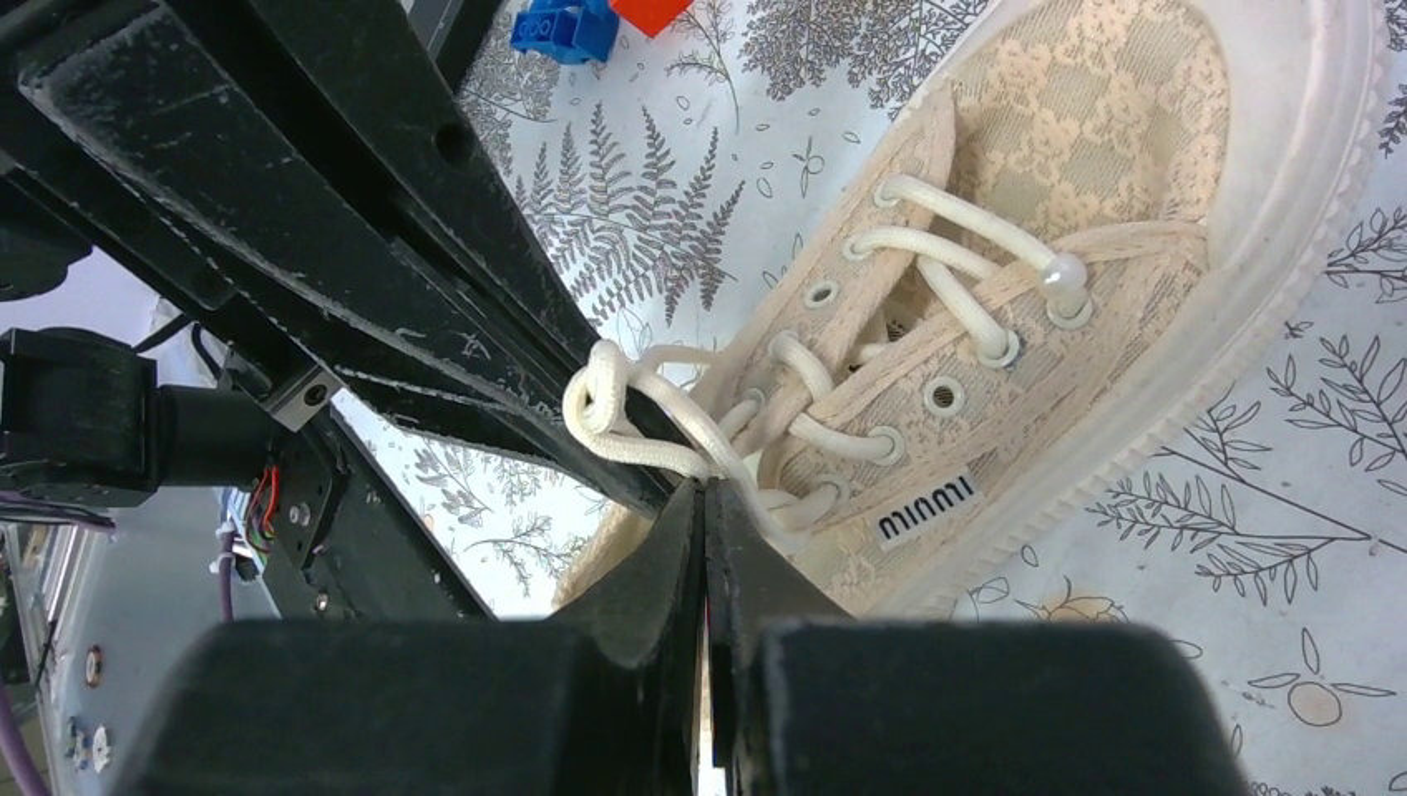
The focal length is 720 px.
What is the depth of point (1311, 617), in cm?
15.9
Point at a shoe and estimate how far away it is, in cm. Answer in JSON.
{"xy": [1057, 266], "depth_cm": 14.1}
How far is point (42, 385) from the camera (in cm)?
35.7
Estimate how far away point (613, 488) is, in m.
0.155
